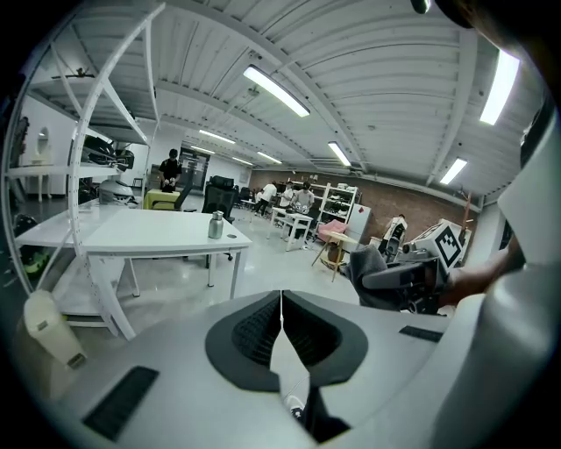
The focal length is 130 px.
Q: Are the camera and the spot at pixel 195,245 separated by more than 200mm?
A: Yes.
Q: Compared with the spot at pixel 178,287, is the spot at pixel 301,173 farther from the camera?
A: Yes.
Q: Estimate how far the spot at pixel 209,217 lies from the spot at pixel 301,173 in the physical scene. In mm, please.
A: ~5152mm
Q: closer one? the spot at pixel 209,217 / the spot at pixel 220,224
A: The spot at pixel 220,224 is in front.
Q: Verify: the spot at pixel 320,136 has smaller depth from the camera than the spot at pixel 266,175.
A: Yes.
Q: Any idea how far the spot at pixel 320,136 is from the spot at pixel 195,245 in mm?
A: Approximately 3774mm.
